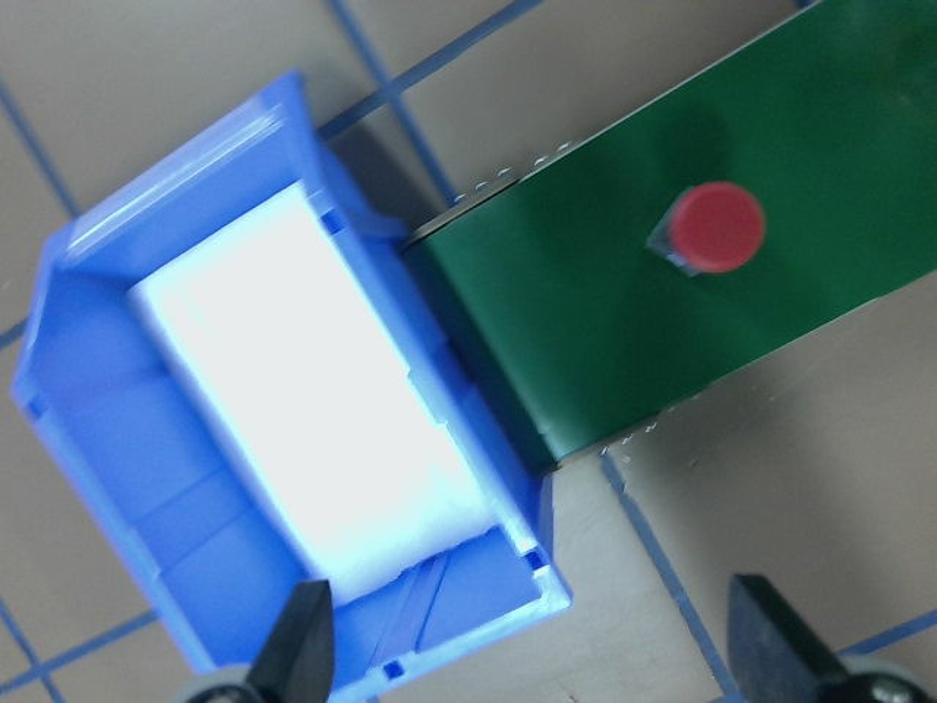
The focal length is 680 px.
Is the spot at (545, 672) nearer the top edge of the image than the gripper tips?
No.
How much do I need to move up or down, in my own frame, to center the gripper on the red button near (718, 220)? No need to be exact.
That's 10 centimeters up, gripper frame.
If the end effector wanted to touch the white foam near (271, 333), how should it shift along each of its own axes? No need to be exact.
15 centimeters to the left, 4 centimeters up and 29 centimeters forward in the gripper frame.
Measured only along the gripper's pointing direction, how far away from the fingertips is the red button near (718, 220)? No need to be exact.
14 centimeters from the fingertips.
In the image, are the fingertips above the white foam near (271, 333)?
No.
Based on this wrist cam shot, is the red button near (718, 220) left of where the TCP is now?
No
